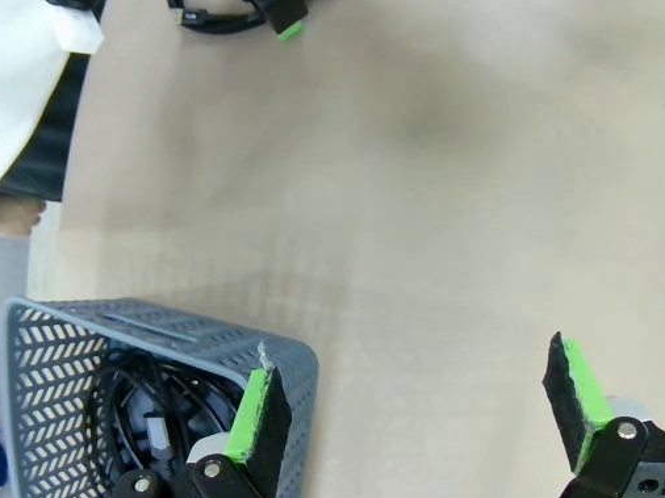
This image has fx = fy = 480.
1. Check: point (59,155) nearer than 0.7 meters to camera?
yes
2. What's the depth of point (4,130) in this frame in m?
0.383
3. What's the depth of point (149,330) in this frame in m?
0.303
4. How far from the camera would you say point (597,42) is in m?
0.294
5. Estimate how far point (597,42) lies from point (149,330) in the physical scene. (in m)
0.382
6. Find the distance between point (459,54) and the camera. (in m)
0.324
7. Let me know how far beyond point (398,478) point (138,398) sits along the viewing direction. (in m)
0.062
